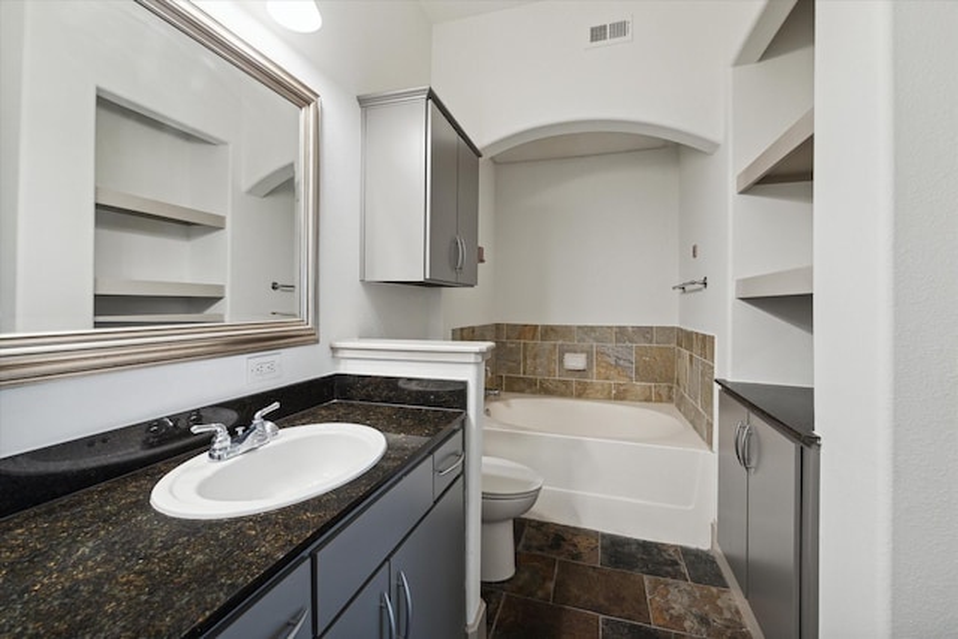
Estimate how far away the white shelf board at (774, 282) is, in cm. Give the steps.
Edges: (735, 285), (812, 280)
Actual size ≈ 31.5 cm
Size in pixels = √((812 - 735)² + (285 - 280)²) = 77 px
Focal length ≈ 390 px
Depth = focal length · actual size / size in pixels = 390 · 31.5 / 77 = 159.5 cm
